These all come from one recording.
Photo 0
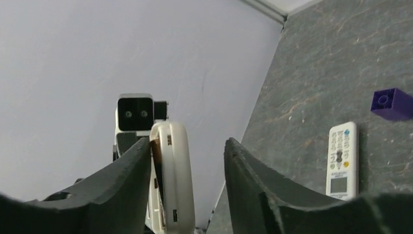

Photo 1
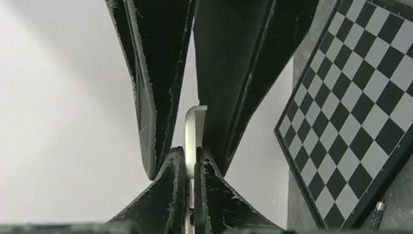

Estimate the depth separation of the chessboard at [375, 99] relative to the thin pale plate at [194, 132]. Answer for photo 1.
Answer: 13.8 in
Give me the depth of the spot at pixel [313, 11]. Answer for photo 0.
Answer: 28.9 in
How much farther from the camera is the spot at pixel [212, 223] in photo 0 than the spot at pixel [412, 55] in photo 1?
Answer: 13.1 in
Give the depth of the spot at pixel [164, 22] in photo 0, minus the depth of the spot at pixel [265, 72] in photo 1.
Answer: 26.2 in
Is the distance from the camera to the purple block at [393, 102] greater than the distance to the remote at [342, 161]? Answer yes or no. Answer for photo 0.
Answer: no
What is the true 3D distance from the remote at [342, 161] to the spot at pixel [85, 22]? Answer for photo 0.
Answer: 27.3 in
